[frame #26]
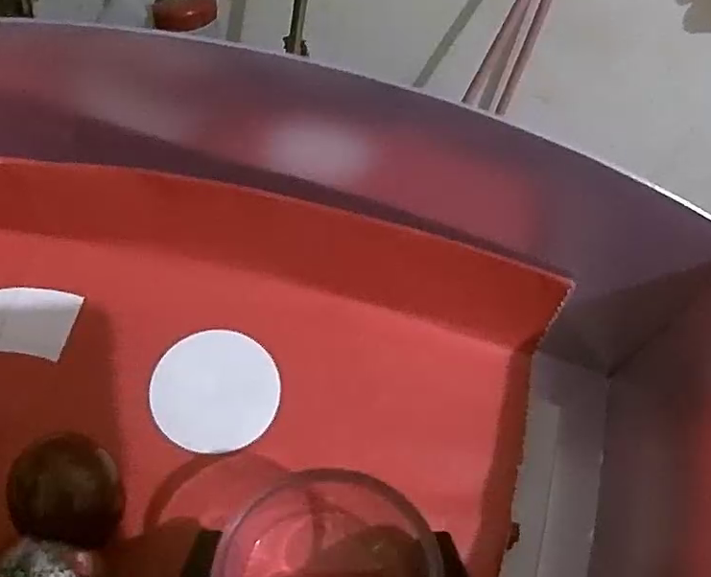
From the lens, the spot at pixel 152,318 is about 15 cm away.
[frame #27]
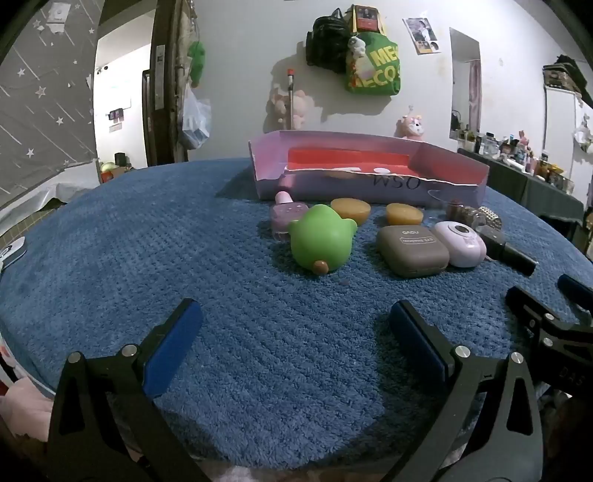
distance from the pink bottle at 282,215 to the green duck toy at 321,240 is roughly 6 cm
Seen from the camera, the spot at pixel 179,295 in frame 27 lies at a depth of 12 cm.
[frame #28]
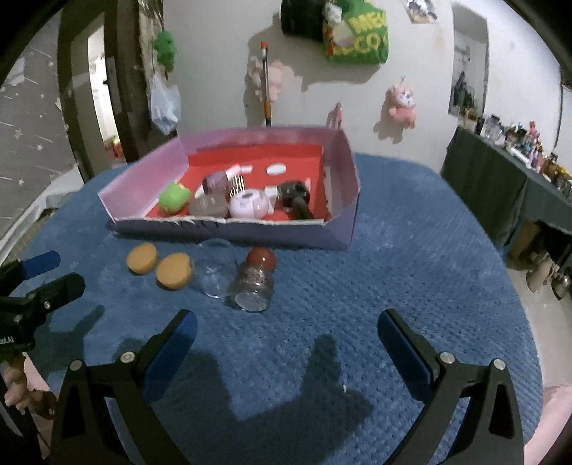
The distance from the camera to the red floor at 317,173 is 33 cm.
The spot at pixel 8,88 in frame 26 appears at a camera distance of 13 cm.
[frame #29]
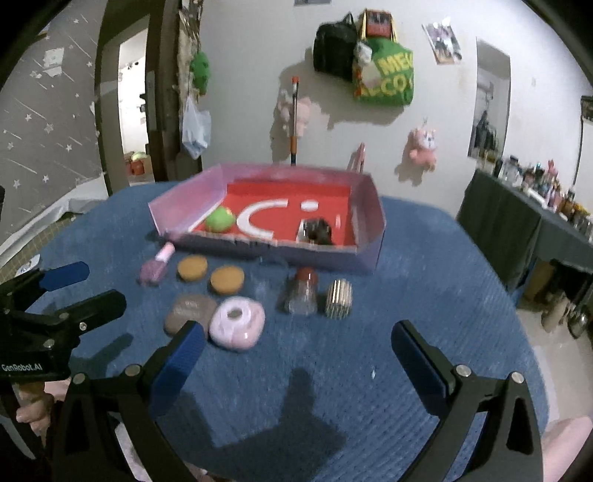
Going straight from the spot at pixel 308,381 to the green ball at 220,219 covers 25 cm.
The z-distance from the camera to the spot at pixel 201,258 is 26 cm.
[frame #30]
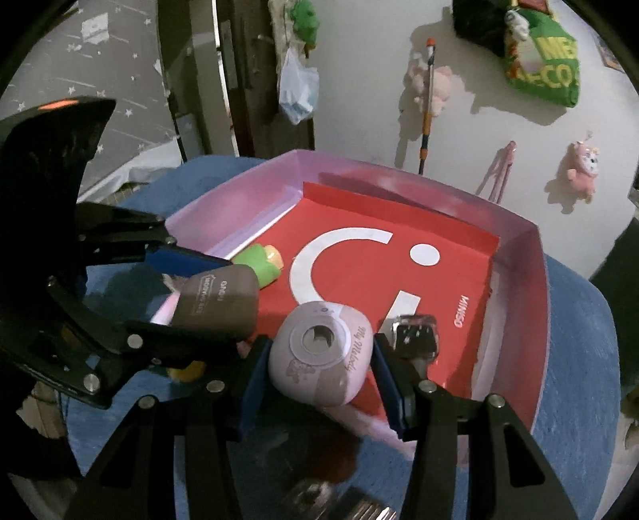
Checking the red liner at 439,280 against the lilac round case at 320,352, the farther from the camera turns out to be the red liner.
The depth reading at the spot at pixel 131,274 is 26 cm.
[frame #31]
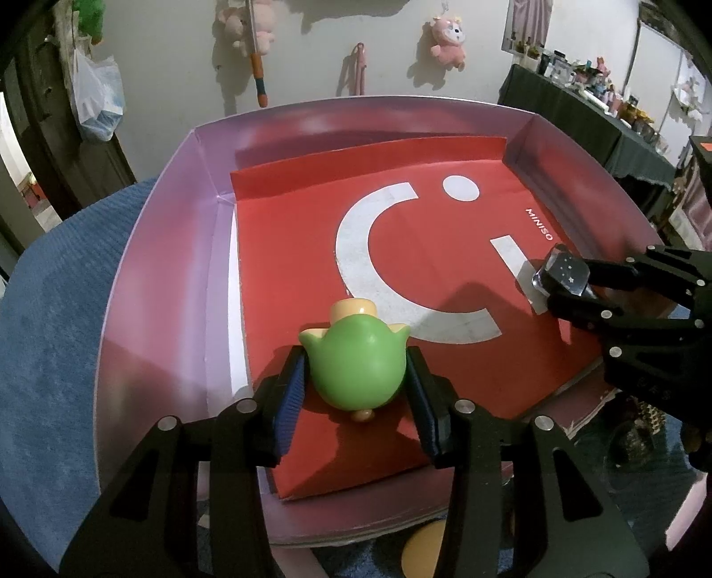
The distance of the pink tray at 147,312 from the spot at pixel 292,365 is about 7 cm.
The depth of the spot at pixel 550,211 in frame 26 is 12 cm.
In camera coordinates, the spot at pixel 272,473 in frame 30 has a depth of 12 cm.
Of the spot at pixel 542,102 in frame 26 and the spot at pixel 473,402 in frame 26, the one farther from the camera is the spot at pixel 542,102 in frame 26.
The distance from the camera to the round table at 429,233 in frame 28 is 23 cm.
